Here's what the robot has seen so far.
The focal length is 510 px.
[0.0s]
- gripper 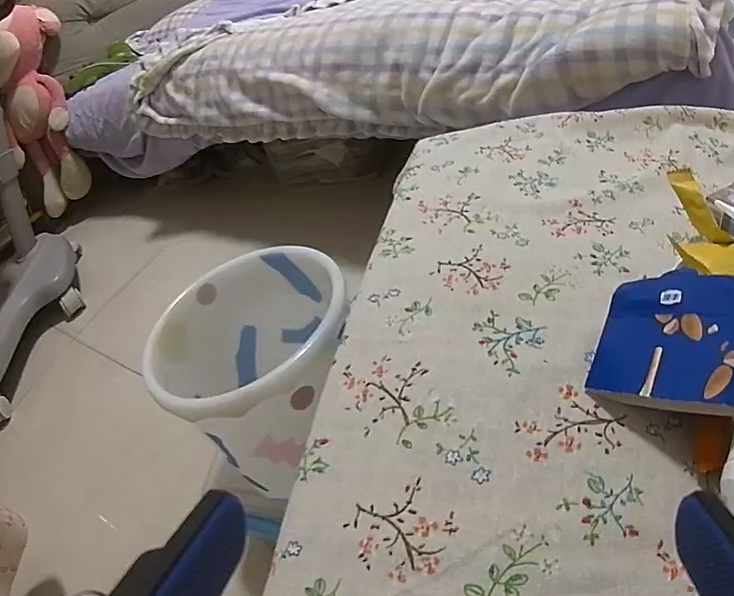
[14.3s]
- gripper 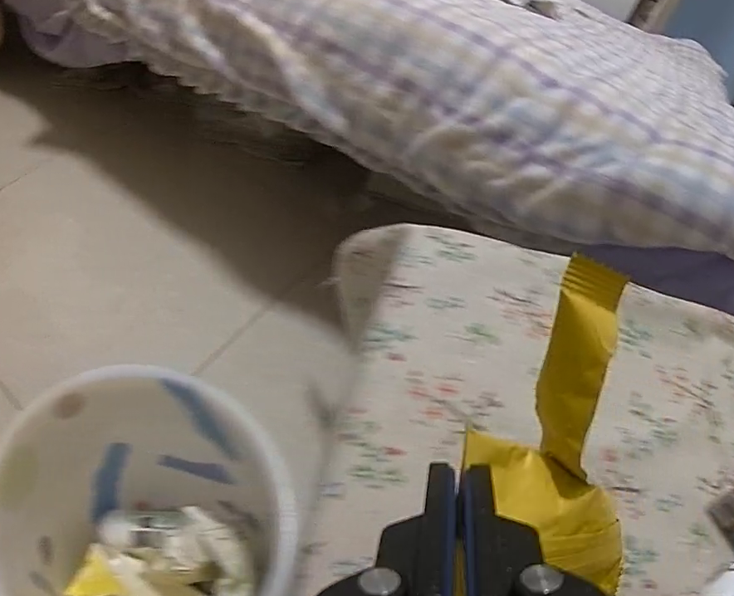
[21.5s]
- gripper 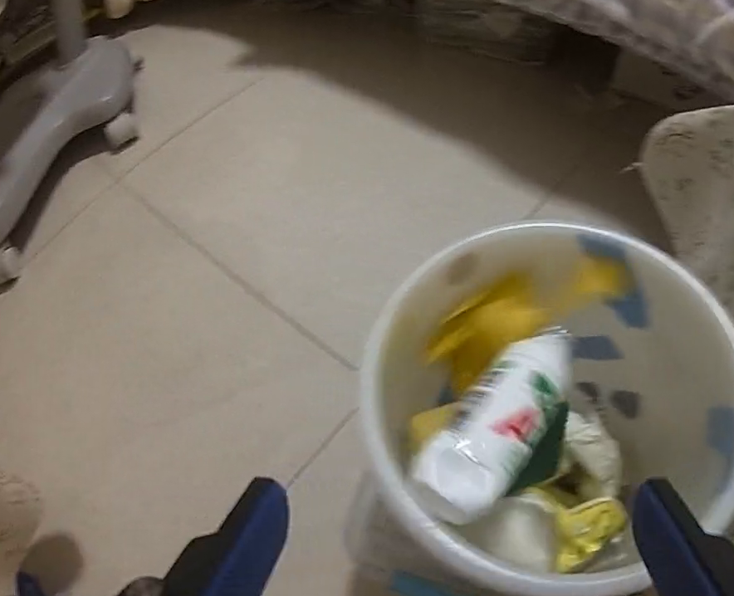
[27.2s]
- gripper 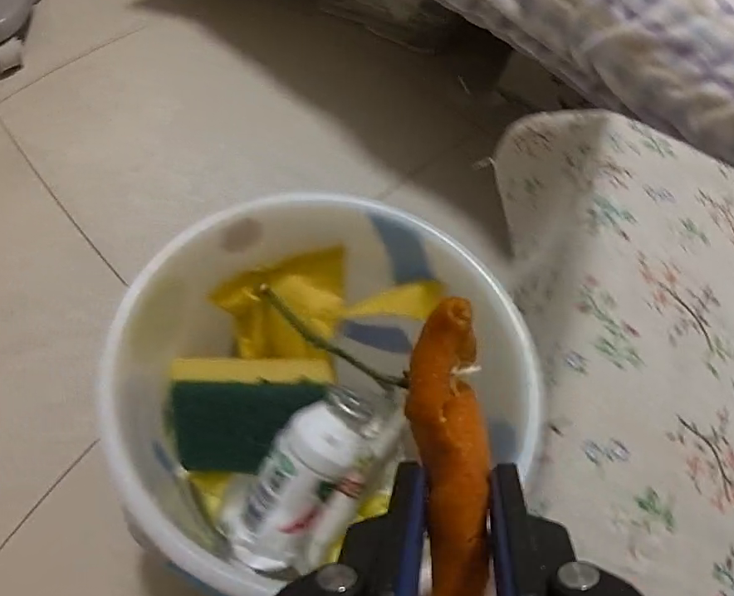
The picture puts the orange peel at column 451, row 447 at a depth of 109 millimetres.
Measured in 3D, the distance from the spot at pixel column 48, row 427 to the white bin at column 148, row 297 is 340 millimetres.
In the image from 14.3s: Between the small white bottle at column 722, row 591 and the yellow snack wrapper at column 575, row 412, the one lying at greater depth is the small white bottle.
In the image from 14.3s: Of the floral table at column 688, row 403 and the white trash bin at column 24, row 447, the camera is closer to the white trash bin.
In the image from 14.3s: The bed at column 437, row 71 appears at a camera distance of 535 millimetres.
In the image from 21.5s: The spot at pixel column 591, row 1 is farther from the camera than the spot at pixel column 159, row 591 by 404 millimetres.
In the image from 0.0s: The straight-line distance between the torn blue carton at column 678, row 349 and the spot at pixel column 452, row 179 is 306 millimetres.
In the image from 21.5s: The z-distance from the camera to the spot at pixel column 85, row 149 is 847 millimetres.
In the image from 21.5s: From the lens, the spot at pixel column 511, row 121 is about 774 millimetres away.
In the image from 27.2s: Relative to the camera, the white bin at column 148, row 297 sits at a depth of 204 millimetres.
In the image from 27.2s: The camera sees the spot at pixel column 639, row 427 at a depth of 201 millimetres.
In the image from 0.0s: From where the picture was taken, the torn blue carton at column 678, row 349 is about 216 millimetres away.
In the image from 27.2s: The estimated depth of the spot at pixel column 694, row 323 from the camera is 240 millimetres.
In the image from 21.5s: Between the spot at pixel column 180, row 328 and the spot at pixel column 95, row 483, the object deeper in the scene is the spot at pixel column 180, row 328.
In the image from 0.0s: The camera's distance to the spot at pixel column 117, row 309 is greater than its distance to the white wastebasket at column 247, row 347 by 518 millimetres.
